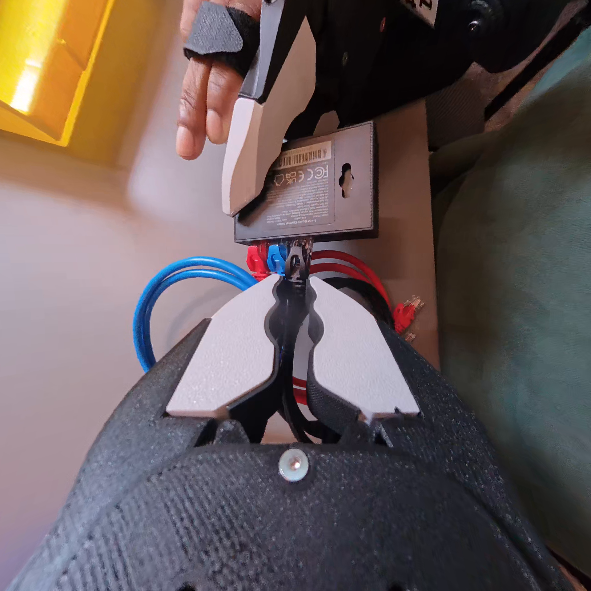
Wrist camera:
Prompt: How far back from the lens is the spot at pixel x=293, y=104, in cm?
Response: 12.6

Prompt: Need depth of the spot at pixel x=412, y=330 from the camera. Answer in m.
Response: 0.229

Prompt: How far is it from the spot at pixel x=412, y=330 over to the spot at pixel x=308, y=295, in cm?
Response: 15.5

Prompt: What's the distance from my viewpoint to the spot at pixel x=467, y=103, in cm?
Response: 32.2

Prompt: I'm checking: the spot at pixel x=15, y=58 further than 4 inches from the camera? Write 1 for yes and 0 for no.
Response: 1

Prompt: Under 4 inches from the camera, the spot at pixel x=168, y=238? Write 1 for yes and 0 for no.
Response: 0

